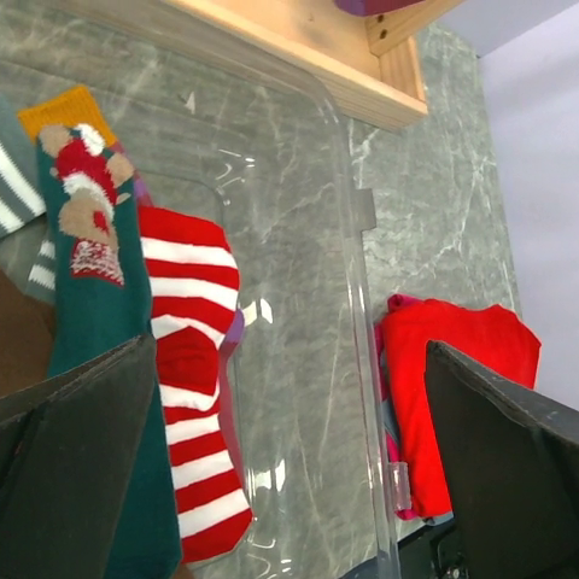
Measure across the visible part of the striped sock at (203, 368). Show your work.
Actual size ≈ 23.1 cm
Opposite edges: (184, 215), (226, 552)
Size in pixels = √((226 − 184)² + (552 − 215)²) = 340 px
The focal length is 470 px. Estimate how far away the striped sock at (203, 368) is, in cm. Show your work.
Depth = focal length × actual size / size in pixels = 470 × 23.1 / 340 = 31.9 cm
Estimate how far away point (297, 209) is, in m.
0.46
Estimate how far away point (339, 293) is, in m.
0.48
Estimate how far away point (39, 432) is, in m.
0.09
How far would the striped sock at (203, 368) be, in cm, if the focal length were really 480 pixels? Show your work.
Depth = focal length × actual size / size in pixels = 480 × 23.1 / 340 = 32.6 cm
